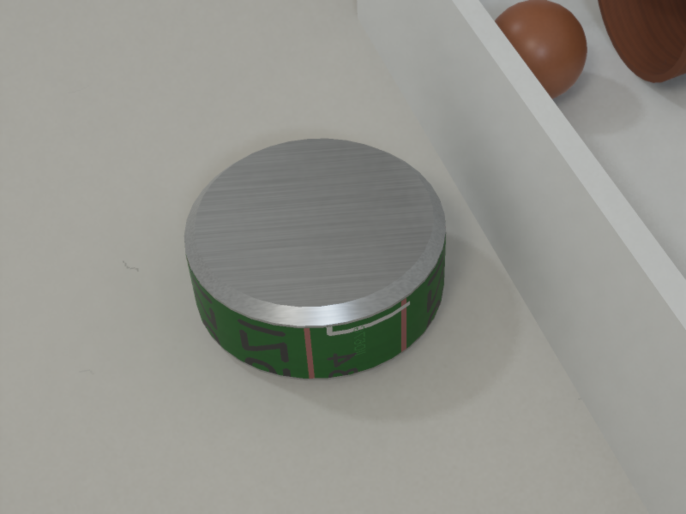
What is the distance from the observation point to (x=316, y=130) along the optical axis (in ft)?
1.422

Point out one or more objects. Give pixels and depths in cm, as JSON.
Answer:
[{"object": "ball", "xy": [546, 42], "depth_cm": 40.6}]

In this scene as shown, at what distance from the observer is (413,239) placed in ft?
1.119

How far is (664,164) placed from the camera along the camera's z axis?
1.335ft

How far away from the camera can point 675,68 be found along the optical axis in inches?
16.22

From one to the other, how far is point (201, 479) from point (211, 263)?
0.066 meters

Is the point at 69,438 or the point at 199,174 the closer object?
the point at 69,438

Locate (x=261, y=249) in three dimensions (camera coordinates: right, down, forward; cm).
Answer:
(-2.6, -0.2, 34.1)

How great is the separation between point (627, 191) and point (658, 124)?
41 millimetres

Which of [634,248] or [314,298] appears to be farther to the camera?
[314,298]

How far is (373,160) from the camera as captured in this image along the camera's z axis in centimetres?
36.7

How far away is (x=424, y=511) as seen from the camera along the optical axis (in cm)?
31.5

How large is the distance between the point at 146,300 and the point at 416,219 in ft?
0.326

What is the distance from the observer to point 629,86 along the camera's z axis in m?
0.439

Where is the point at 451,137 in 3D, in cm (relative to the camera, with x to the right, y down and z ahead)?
(4.0, -4.4, 39.9)

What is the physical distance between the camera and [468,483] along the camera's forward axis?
0.320m

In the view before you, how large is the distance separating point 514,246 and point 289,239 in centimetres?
7.7
